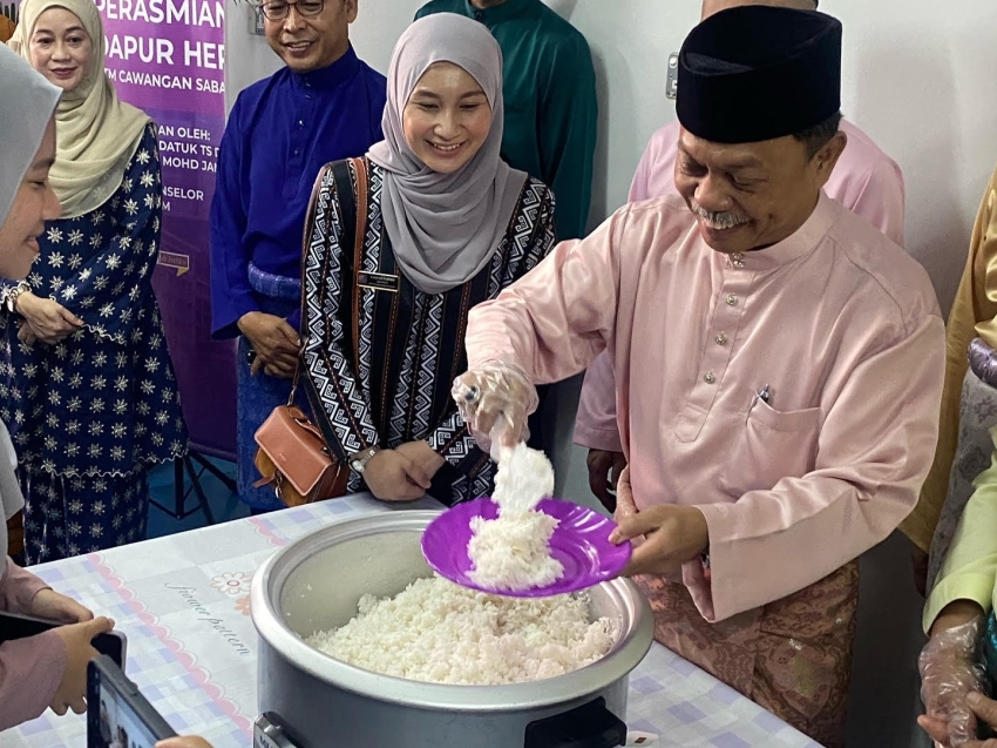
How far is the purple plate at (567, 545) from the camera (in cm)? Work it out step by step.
Endpoints: (420, 545), (631, 549)
True size ≈ 24.4 cm
Size in pixels = √((631 - 420)² + (549 - 545)²) = 211 px
Focal length ≈ 1100 px
Depth = focal length × true size / size in pixels = 1100 × 24.4 / 211 = 127.2 cm
